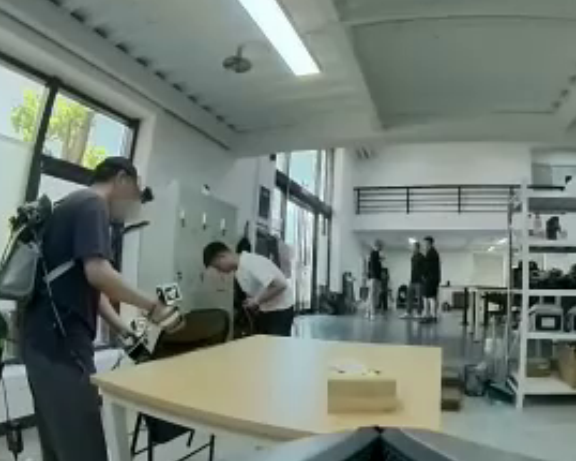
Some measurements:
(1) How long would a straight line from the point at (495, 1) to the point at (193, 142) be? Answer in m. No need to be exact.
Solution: 3.01
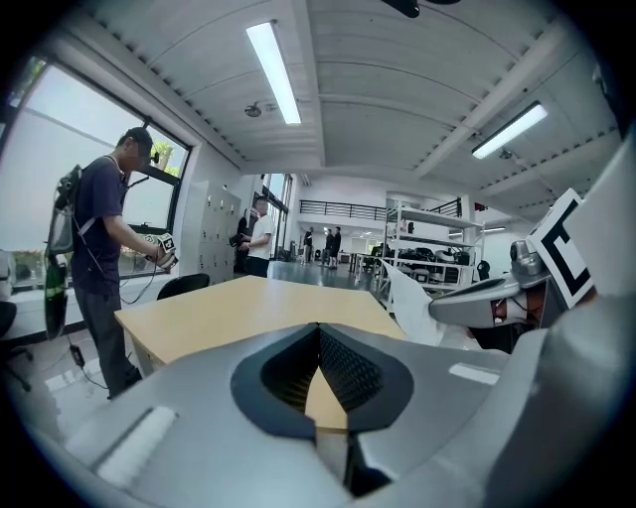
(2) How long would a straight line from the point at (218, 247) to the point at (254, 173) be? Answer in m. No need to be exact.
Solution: 1.83
